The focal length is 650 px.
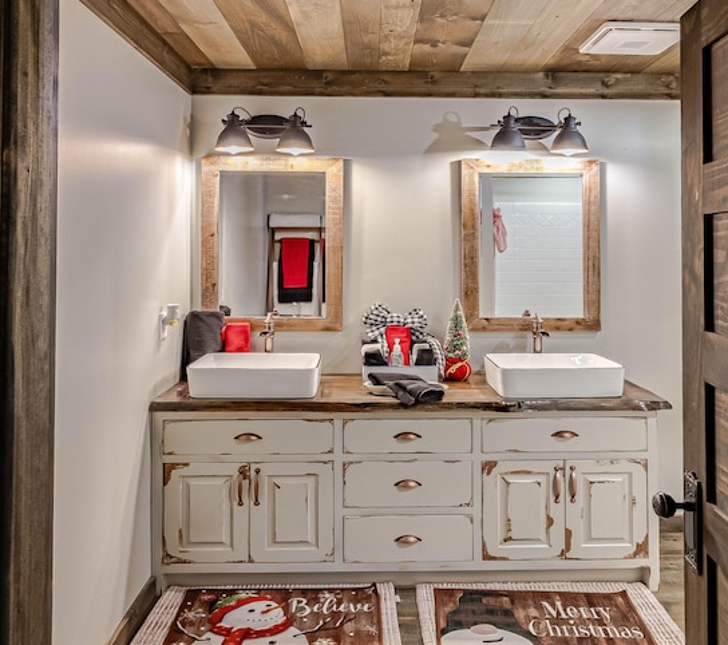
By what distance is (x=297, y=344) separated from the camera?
3.38m

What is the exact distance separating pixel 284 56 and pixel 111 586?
235 centimetres

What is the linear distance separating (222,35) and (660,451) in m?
2.92

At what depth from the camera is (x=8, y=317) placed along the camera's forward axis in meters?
0.66

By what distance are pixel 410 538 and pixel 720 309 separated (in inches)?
76.6

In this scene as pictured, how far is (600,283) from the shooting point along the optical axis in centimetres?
335

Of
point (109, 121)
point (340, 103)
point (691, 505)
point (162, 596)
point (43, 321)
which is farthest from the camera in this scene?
point (340, 103)

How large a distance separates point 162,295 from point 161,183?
1.57ft

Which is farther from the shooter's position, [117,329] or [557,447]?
[557,447]

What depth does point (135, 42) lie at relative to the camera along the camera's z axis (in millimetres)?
2503

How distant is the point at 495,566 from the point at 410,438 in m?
0.66

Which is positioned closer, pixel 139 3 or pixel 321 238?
pixel 139 3

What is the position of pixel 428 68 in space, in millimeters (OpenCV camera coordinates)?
(321, -1250, 3235)

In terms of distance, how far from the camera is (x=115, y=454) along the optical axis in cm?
232

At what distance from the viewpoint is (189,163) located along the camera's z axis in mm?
3303

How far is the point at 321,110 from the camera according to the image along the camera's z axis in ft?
10.9

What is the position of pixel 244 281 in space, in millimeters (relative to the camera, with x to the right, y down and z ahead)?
(-611, -208, 3362)

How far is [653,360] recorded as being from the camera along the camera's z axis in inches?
133

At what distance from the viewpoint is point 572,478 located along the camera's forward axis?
108 inches

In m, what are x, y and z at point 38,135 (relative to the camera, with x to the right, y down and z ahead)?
(-0.35, -0.20, 0.70)

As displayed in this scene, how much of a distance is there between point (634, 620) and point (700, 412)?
1.73 metres

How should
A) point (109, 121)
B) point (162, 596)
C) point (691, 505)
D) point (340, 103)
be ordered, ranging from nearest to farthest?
1. point (691, 505)
2. point (109, 121)
3. point (162, 596)
4. point (340, 103)

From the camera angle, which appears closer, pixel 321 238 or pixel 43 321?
pixel 43 321
